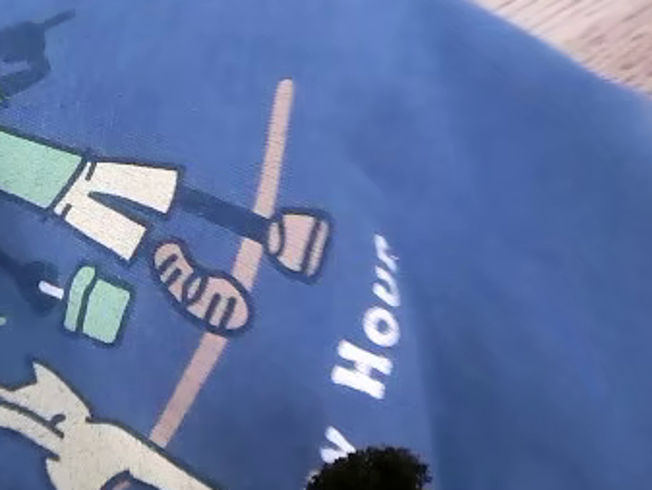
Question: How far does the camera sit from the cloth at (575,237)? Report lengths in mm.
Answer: 173 millimeters

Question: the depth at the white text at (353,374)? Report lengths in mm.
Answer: 167 millimeters

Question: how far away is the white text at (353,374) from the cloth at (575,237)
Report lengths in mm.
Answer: 66 millimeters

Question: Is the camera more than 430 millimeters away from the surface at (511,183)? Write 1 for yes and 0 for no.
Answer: 0

